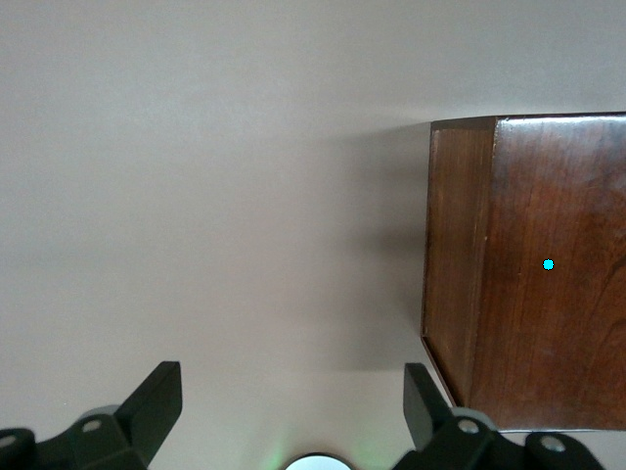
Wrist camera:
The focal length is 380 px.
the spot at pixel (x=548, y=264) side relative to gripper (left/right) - right
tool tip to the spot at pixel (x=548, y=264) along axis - 8 in
